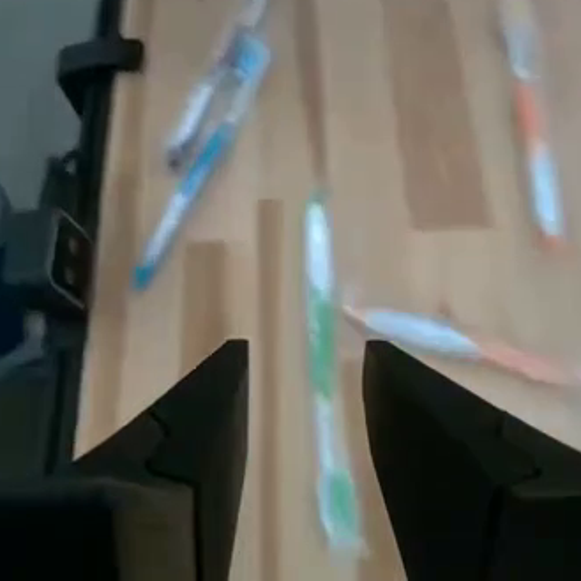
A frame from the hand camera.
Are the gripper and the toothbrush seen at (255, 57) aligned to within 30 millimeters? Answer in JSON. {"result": false}
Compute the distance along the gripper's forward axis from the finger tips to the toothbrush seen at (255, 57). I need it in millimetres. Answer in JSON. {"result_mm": 318}
